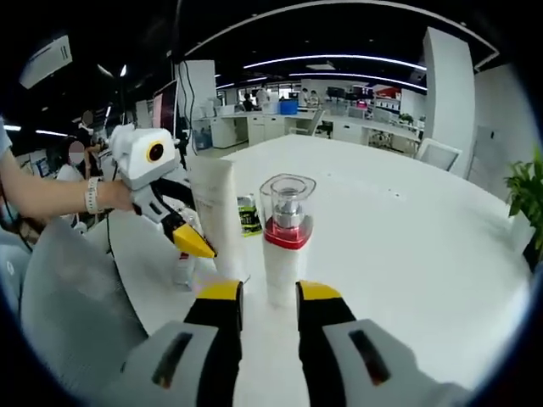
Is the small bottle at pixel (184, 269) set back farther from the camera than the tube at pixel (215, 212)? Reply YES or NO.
YES
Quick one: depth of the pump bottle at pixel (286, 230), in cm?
15 cm
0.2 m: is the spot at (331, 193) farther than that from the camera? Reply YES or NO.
YES
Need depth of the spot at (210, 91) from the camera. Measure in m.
3.85 m
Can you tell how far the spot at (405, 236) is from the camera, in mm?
289 mm
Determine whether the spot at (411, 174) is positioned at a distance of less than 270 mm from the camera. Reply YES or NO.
NO
